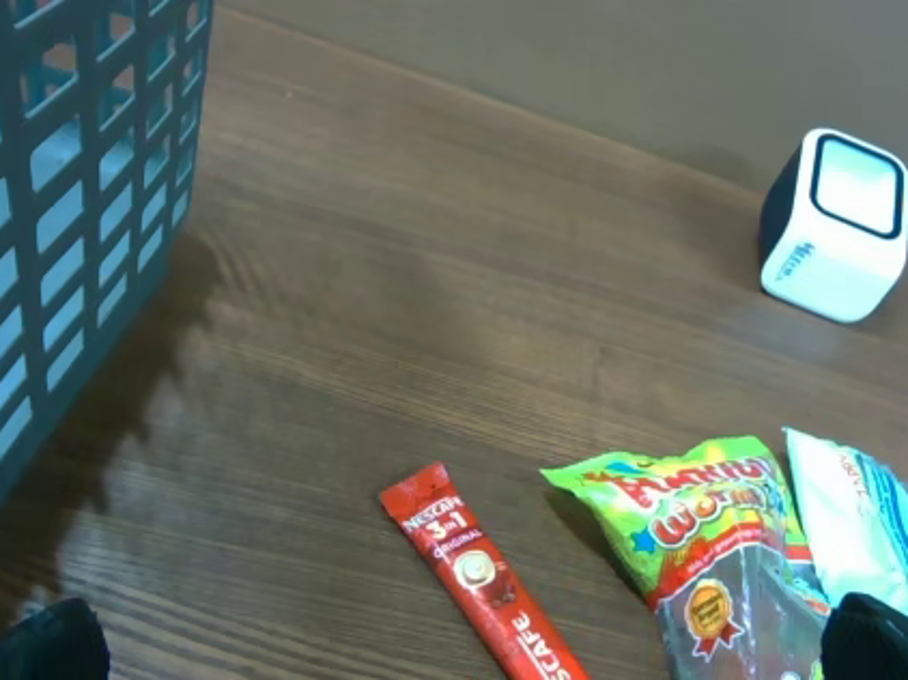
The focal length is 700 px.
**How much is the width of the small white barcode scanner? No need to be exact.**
Probably around 4 inches.

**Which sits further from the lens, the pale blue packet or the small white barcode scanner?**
Looks like the small white barcode scanner.

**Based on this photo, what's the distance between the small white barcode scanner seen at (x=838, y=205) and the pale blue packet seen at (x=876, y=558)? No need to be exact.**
Around 11 inches, point to point.

